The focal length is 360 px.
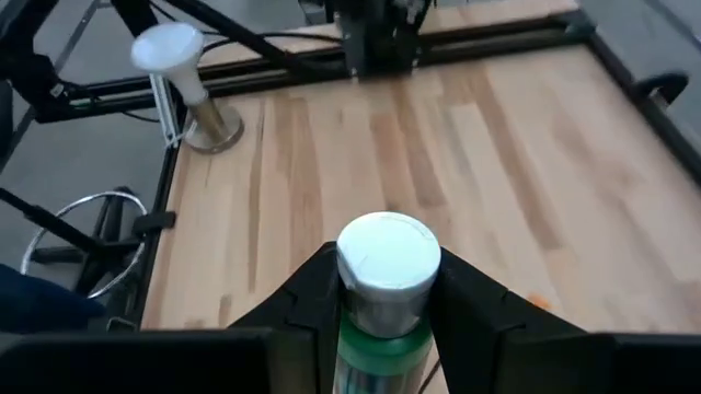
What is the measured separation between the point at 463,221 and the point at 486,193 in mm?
58

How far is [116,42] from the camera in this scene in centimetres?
226.1

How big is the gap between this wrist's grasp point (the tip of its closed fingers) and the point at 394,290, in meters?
0.025

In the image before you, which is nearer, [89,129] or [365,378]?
[365,378]

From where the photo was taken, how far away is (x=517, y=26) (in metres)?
0.658

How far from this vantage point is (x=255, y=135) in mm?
593

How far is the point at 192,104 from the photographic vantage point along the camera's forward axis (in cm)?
53.6

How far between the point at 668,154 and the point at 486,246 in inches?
11.93

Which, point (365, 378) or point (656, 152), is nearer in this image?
point (365, 378)

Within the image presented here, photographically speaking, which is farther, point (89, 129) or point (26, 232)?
point (89, 129)

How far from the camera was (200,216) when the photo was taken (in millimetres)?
514

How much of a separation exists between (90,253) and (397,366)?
1.552m

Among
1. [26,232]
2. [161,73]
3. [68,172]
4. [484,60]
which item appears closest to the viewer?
[161,73]

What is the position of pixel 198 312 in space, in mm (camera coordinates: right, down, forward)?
(-187, 140, 436)

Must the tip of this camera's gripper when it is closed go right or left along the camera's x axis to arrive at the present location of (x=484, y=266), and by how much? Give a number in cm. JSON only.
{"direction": "right", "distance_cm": 15.2}

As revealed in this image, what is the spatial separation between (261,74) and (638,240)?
2.072 feet

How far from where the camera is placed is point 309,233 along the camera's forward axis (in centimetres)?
48.3

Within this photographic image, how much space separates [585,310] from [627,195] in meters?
0.180

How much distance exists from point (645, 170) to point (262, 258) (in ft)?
1.753

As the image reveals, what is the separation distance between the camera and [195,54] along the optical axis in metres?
0.466

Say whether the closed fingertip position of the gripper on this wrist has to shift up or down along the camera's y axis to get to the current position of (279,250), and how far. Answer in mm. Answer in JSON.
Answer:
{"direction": "down", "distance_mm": 50}

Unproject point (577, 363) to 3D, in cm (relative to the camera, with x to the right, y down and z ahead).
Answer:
(2.7, 2.0, 4.2)

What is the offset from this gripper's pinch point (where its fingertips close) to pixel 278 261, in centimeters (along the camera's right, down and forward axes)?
(-10.5, 6.2, 35.5)

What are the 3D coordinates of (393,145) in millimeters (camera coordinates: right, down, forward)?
(65, -83, 553)

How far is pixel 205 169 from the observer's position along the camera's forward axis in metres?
0.563

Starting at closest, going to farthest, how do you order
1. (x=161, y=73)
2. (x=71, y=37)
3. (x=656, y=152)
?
(x=161, y=73) → (x=656, y=152) → (x=71, y=37)

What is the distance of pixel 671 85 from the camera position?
53.0 cm
